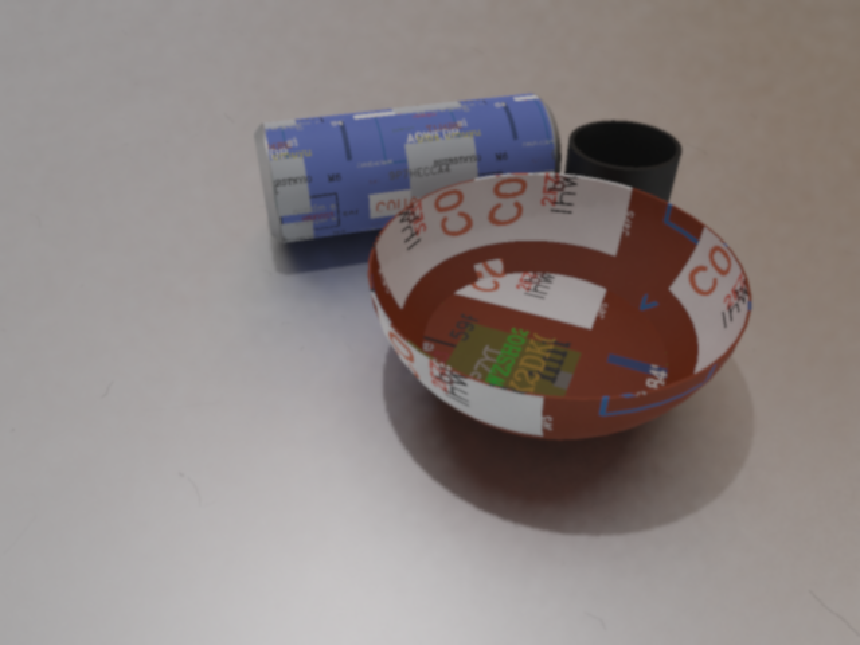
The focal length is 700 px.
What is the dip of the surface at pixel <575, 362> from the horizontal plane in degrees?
0
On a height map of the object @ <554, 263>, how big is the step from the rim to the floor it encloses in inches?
1.5
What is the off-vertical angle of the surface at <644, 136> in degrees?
0
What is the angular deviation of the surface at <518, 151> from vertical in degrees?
30
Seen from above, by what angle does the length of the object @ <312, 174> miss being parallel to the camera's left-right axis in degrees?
15
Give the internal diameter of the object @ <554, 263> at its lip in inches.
5.0
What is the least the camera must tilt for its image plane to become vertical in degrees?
40
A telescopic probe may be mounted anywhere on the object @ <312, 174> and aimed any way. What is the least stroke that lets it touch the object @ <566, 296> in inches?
0.8
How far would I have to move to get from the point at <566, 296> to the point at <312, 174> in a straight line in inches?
4.6
